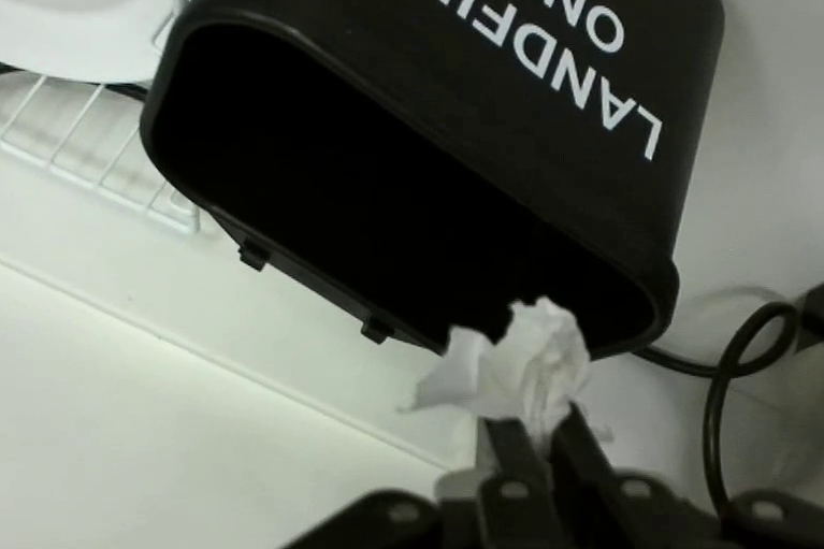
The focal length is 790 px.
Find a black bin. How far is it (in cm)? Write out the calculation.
Pixel: (636, 47)
Endpoints: (159, 170), (691, 170)
Apparent size = 691 − 159 = 532 px
Physical size ≈ 19.9 cm
Distance = focal length × physical size / apparent size = 790 × 19.9 / 532 = 29.6 cm
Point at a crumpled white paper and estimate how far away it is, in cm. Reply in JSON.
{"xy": [533, 357], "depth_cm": 16.2}
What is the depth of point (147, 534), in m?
0.502
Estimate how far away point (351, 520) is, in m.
0.118
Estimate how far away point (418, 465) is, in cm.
54.9
